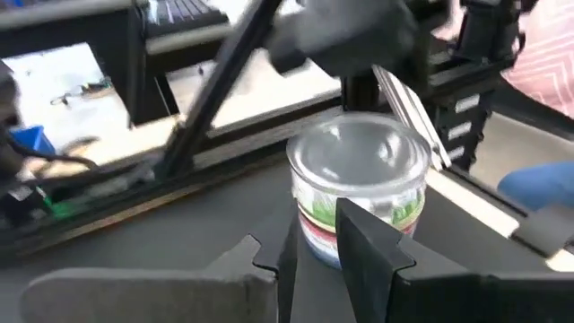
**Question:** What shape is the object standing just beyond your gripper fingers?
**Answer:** It is a cylinder with a round, flat top.

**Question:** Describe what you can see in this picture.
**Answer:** A metal-topped can with a colourful label stands on a dark surface beyond two black gripper fingers, with black frame bars and a blurry, cluttered work area behind it.

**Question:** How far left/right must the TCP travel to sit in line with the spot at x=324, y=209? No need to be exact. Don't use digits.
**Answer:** right one centimetre

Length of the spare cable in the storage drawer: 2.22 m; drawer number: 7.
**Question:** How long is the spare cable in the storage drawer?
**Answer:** The spare cable is 2.22 m long.

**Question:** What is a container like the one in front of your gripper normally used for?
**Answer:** Storing food

